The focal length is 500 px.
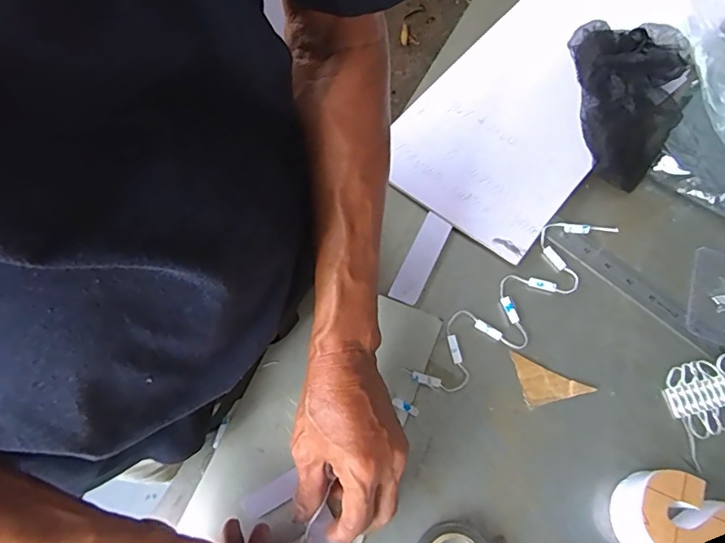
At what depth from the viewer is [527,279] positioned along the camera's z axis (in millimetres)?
479

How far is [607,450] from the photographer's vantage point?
41.8 cm

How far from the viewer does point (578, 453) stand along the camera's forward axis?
1.377 ft

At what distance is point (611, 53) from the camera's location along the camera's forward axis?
0.534m

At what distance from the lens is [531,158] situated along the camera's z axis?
1.760 feet

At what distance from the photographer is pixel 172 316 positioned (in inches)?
10.83

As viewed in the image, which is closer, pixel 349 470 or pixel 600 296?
pixel 349 470

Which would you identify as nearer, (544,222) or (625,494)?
(625,494)

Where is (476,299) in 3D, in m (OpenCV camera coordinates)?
(0.111, 0.027, 0.475)

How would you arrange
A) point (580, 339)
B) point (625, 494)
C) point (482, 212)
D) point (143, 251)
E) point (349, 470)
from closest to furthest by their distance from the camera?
point (143, 251)
point (349, 470)
point (625, 494)
point (580, 339)
point (482, 212)

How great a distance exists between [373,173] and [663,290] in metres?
0.322

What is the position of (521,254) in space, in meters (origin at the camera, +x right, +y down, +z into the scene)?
(0.158, -0.016, 0.485)

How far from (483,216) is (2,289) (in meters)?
0.404

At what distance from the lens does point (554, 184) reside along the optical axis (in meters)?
0.520

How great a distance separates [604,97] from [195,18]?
1.452ft

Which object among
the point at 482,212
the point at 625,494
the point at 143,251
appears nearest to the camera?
the point at 143,251

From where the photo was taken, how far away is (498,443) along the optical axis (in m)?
0.424

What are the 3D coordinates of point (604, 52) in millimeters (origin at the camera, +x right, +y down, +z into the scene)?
(272, -246, 542)

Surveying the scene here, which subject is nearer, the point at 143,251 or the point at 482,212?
the point at 143,251

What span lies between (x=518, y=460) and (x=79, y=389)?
1.098ft

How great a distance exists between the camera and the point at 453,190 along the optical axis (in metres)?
0.523

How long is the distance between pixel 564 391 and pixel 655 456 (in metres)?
0.091

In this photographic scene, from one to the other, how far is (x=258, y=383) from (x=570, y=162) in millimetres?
397
